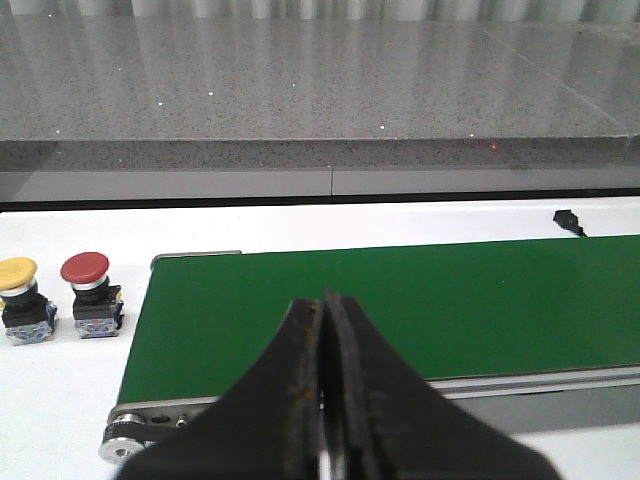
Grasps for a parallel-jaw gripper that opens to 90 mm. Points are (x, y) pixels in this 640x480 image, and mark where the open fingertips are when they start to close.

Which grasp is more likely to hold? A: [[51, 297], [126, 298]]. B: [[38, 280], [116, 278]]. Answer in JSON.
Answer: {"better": "A", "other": "blocked"}

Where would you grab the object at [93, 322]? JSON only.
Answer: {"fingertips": [[59, 291], [125, 291]]}

